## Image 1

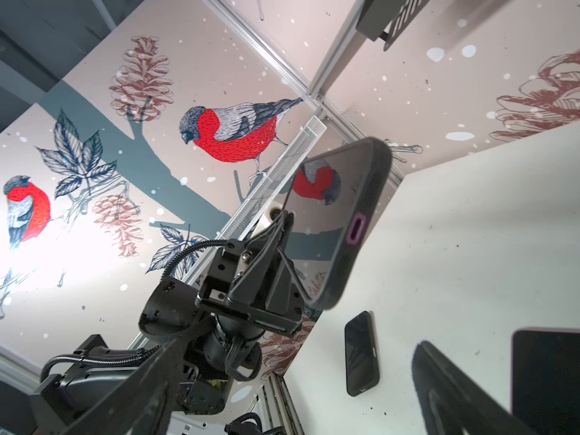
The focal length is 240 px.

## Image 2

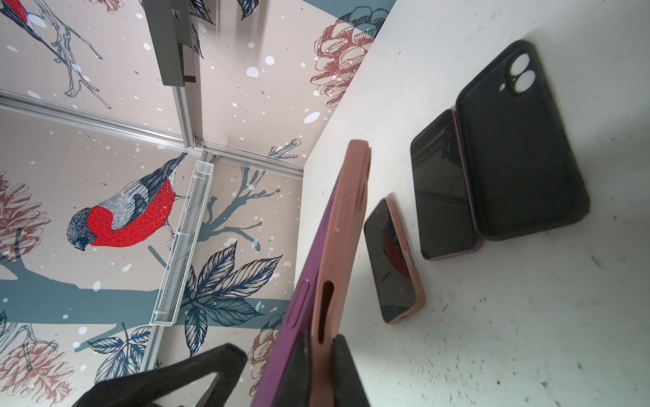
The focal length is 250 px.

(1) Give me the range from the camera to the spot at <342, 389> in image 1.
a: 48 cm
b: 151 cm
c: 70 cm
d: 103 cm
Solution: a
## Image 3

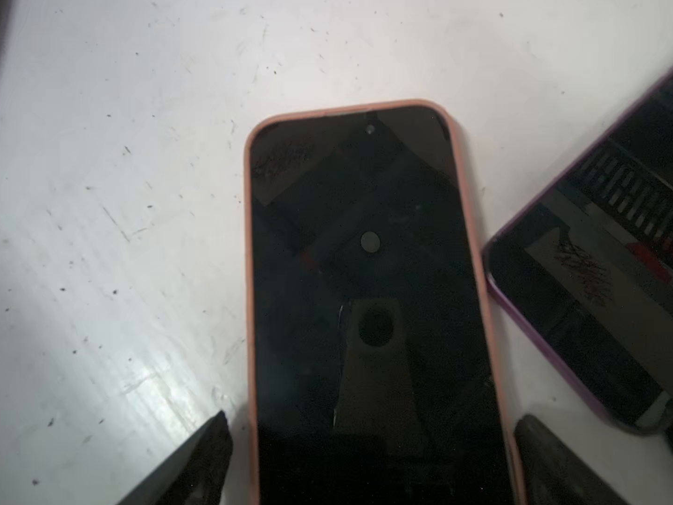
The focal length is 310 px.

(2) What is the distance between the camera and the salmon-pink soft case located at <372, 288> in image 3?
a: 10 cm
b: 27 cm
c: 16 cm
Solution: a
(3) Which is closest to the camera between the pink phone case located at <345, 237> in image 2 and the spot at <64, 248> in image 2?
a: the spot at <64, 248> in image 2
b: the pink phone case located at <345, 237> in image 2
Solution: b
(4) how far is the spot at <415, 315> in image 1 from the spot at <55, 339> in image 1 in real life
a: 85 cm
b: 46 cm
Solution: a
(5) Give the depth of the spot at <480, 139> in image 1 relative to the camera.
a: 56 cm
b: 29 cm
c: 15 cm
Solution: a
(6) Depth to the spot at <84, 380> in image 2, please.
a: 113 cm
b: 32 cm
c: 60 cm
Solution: c
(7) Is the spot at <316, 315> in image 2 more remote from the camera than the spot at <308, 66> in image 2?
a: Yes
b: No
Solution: b
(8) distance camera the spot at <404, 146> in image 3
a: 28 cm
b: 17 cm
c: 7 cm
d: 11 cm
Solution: d
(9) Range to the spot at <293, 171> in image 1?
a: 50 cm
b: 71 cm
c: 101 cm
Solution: b
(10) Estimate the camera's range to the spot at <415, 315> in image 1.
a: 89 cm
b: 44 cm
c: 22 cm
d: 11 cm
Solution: b
